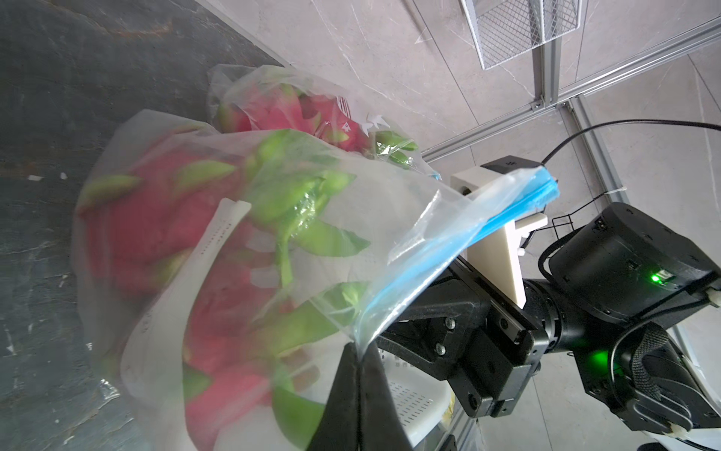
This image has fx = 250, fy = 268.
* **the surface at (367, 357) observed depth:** 3.2 inches.
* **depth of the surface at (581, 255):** 6.9 inches.
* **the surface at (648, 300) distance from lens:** 6.3 inches.
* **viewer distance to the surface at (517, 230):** 5.9 inches.
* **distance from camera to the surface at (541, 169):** 5.5 inches.
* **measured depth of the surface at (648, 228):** 6.3 inches.
